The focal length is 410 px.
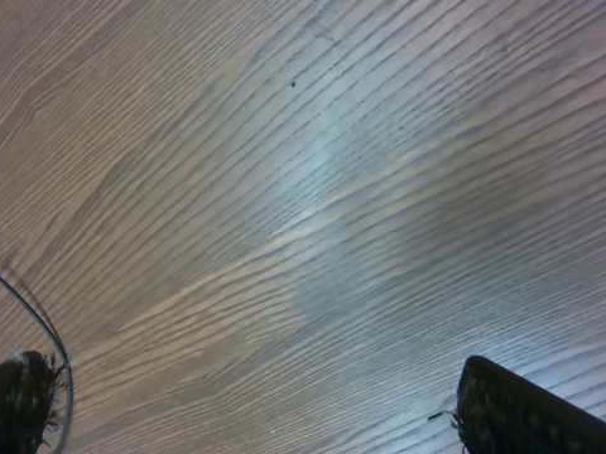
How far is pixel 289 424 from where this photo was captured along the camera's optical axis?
0.34m

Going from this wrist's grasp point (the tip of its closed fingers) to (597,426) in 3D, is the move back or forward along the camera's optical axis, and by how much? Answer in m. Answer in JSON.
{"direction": "back", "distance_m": 0.027}

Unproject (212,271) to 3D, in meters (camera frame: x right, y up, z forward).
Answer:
(-0.074, -0.036, 0.327)

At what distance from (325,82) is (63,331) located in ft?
1.08

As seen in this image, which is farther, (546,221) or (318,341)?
(318,341)

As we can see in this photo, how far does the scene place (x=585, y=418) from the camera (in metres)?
0.07

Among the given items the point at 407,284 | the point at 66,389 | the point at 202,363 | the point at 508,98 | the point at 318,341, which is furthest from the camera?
the point at 66,389

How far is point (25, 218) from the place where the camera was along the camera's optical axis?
14.18 inches

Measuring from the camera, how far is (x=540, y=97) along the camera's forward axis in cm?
25.7

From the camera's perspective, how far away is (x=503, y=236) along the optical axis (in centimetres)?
27.6

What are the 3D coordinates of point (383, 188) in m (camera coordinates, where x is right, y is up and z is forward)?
(0.054, 0.026, 0.286)

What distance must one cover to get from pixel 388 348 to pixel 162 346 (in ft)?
0.63

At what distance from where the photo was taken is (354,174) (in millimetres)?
289

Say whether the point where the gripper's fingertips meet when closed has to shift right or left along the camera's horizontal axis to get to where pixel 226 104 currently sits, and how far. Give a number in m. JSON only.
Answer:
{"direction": "left", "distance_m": 0.047}

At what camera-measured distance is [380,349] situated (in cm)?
30.8

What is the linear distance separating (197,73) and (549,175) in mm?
246

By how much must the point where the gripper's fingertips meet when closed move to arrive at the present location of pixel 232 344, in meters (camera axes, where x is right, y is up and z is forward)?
(-0.048, -0.063, 0.241)

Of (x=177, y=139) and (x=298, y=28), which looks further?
(x=177, y=139)

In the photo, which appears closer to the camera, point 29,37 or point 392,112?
point 392,112

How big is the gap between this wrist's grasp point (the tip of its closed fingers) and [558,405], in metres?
0.06

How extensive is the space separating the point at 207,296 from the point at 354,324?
0.391 ft

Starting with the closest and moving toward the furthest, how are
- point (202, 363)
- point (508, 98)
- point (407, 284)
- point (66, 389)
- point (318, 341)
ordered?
point (508, 98) < point (407, 284) < point (318, 341) < point (202, 363) < point (66, 389)

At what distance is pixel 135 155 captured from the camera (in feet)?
1.06

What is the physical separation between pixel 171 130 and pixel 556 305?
0.29m

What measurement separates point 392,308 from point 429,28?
0.19 meters

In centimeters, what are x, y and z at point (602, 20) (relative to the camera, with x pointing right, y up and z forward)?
(16.6, 11.5, 24.4)

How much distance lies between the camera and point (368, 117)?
0.28 m
